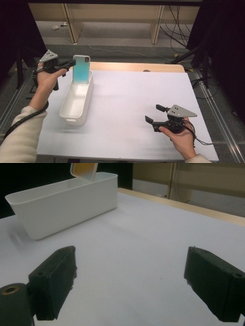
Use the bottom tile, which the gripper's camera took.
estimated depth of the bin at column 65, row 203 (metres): 0.34
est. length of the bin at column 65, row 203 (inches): 10
